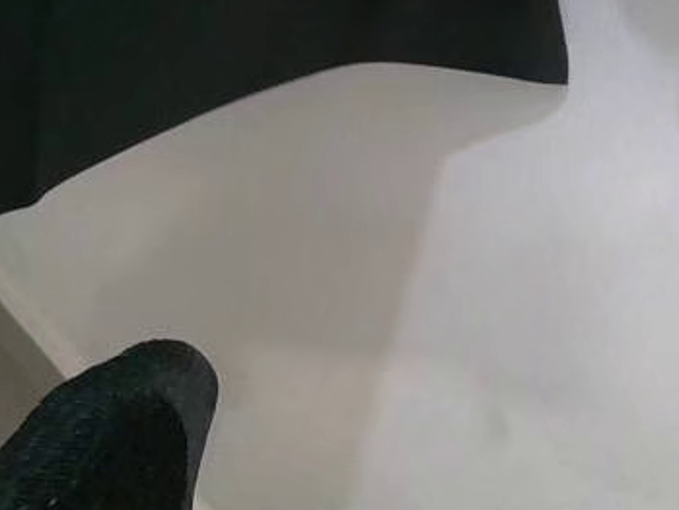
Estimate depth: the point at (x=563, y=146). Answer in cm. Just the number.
35.3
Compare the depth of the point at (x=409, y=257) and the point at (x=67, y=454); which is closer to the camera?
point at (x=67, y=454)
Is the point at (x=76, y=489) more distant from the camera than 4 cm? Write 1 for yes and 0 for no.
1
